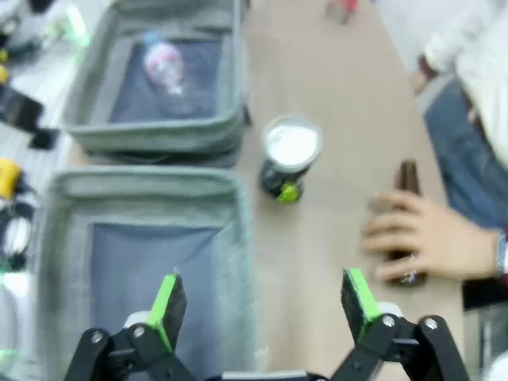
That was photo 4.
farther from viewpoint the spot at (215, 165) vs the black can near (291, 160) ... spot at (215, 165)
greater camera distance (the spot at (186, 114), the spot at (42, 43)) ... spot at (42, 43)
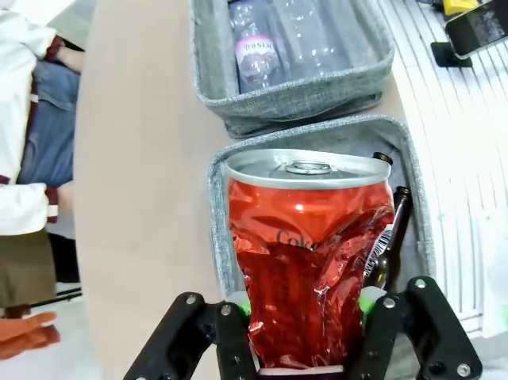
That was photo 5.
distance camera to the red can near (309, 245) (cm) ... 8.2
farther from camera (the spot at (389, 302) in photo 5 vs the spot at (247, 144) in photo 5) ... spot at (247, 144) in photo 5
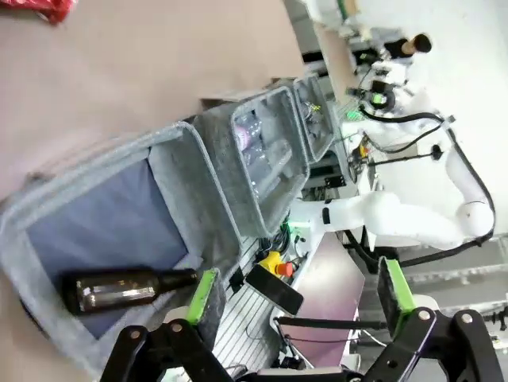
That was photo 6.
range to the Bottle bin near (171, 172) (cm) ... 41.6
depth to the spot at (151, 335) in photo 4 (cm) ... 8.9
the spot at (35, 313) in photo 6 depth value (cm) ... 20.5
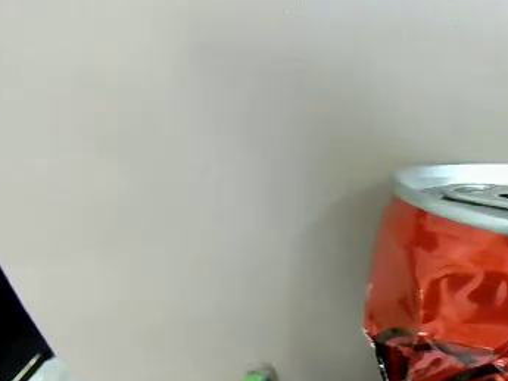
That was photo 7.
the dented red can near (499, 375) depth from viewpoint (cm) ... 7.6
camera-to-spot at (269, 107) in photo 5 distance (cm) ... 30.3
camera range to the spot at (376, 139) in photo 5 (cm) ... 32.4
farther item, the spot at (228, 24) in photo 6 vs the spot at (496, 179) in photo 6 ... spot at (496, 179) in photo 6
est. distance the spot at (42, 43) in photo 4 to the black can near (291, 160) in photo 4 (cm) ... 82.9
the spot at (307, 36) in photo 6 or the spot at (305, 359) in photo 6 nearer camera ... spot at (305, 359) in photo 6
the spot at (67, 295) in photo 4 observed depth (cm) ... 27.9
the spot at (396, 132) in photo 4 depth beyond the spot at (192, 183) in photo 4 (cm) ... 16.1
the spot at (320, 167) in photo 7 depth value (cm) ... 12.3
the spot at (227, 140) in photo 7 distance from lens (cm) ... 12.7
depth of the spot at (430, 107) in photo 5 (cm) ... 43.6
